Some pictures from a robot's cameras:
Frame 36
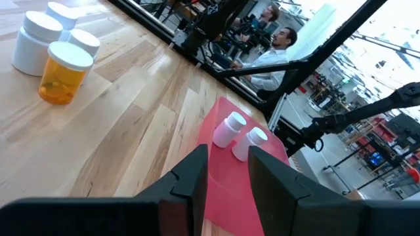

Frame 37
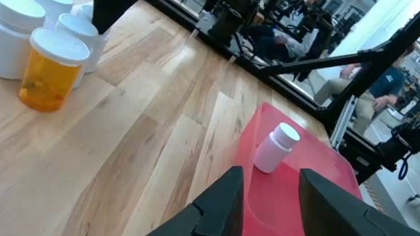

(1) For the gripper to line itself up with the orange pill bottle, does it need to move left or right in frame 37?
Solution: left
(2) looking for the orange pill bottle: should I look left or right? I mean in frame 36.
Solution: left
